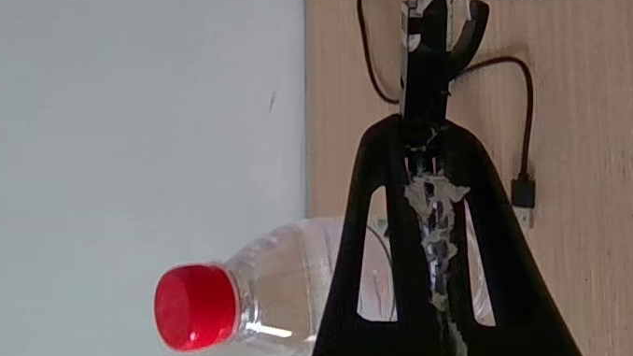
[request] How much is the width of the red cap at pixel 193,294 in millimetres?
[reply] 31 millimeters
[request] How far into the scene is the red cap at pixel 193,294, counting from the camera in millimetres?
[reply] 233 millimeters
